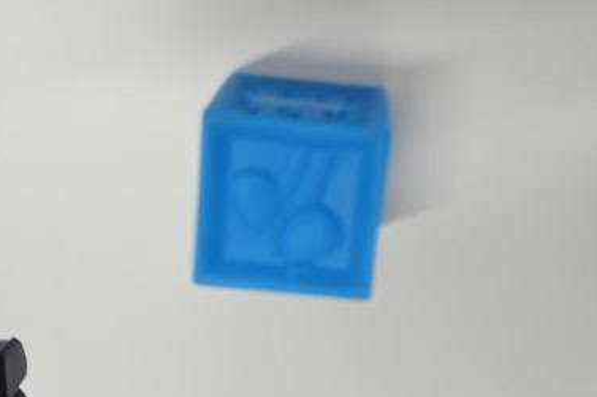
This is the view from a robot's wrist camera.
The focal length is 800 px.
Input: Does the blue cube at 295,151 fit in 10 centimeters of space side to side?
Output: yes
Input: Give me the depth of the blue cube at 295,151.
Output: In this image, the depth of the blue cube at 295,151 is roughly 22.8 centimeters.
